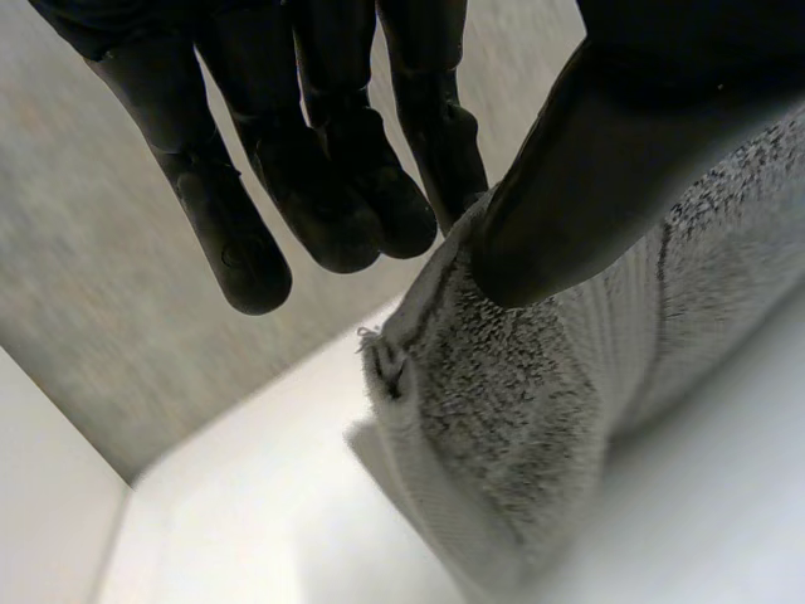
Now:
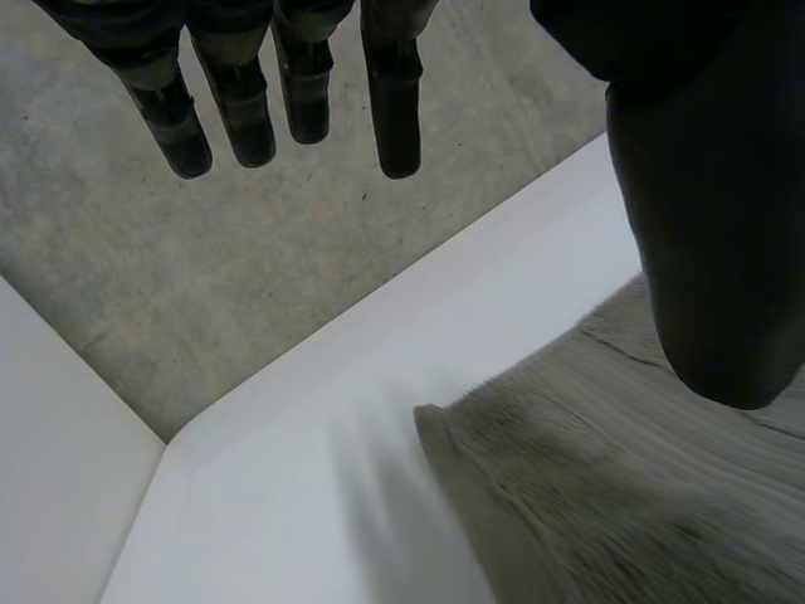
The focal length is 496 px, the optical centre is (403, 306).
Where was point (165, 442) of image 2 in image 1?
[127, 482]
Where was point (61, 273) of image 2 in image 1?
[42, 329]
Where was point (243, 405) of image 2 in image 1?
[208, 448]
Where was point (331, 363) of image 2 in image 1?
[290, 409]
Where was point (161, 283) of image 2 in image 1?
[135, 339]
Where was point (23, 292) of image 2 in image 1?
[4, 346]
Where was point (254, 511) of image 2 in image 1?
[234, 530]
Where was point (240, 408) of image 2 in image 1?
[206, 450]
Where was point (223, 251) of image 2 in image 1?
[193, 311]
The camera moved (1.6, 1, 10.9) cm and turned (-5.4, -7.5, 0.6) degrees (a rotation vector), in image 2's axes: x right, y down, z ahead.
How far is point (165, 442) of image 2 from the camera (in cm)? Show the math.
In image 1: (127, 482)
Lens distortion: small
Without the rotation = (127, 482) rotated by (5.4, 7.5, -0.6) degrees = (214, 425)
Shift in x = 214 - 165 = 49 px
Pixels from centre = 214 - 403 = -189 px
Depth = (focal length · move right - pixels from centre · move ahead) / shift = (496 · 1.6 - (-189) · 10.9) / 49 = (793.6 - (-2060.1)) / 49 = 2853.7 / 49 = 58.2 cm
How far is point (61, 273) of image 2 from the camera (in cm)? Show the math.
In image 1: (42, 329)
Lens distortion: small
Without the rotation = (42, 329) rotated by (5.4, 7.5, -0.6) degrees = (133, 285)
Shift in x = 133 - 61 = 72 px
Pixels from centre = 133 - 403 = -270 px
Depth = (focal length · move right - pixels from centre · move ahead) / shift = (496 · 1.6 - (-270) · 10.9) / 72 = (793.6 - (-2943)) / 72 = 3736.6 / 72 = 51.9 cm
